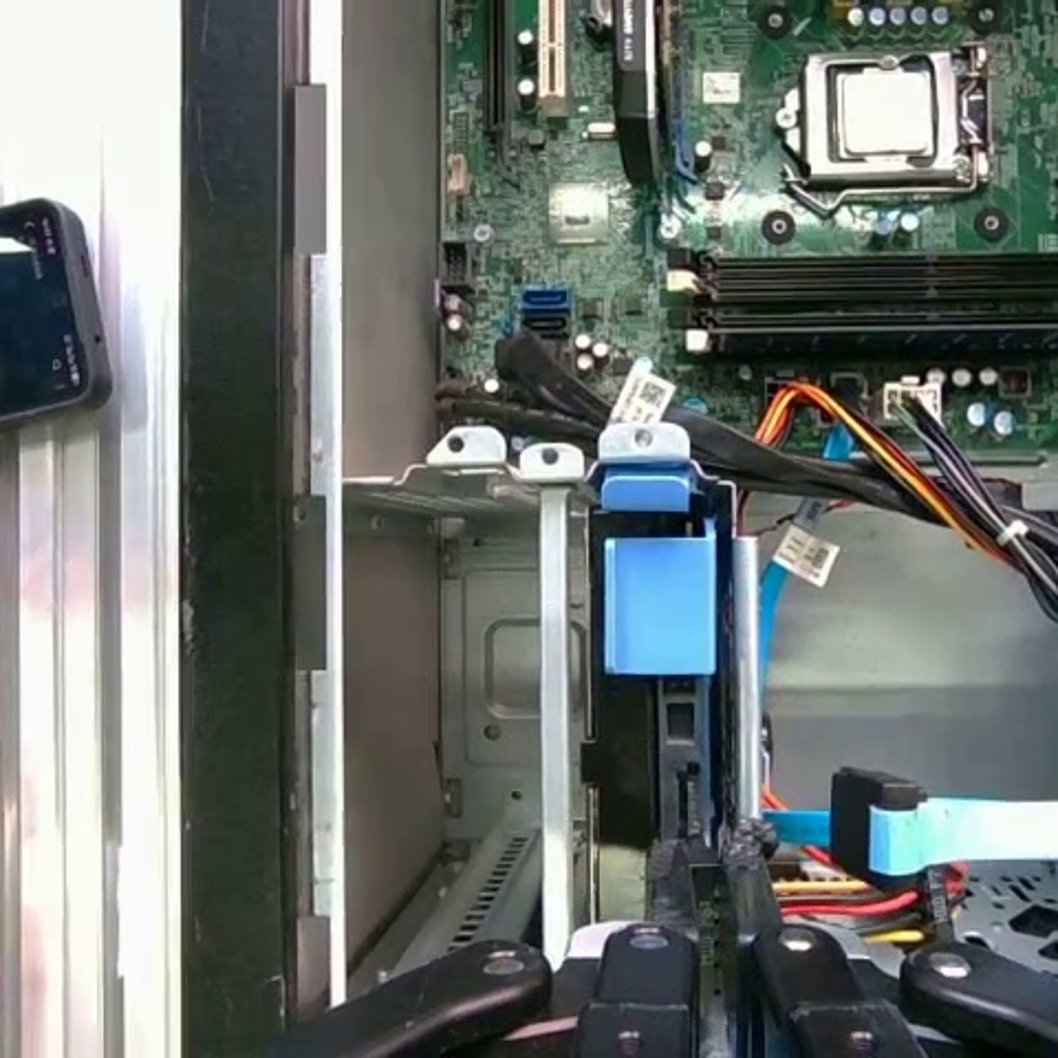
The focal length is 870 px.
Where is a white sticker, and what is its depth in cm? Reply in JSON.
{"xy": [801, 552], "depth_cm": 26.8}
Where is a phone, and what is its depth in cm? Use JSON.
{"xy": [27, 358], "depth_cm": 31.8}
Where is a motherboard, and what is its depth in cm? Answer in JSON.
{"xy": [869, 199], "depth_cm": 30.7}
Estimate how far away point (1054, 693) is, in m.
0.320
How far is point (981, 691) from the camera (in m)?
0.321
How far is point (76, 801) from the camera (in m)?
0.331
